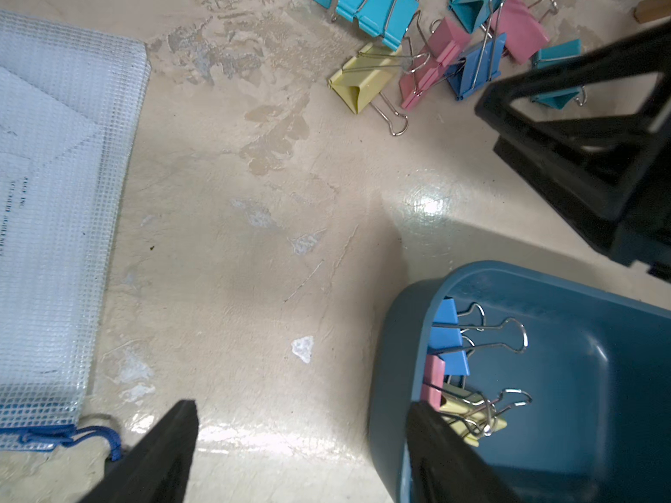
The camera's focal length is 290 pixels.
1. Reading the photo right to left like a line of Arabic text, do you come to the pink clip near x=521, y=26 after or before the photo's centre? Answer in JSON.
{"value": "before"}
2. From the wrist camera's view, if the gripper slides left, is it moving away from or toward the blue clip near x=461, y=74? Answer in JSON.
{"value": "away from"}
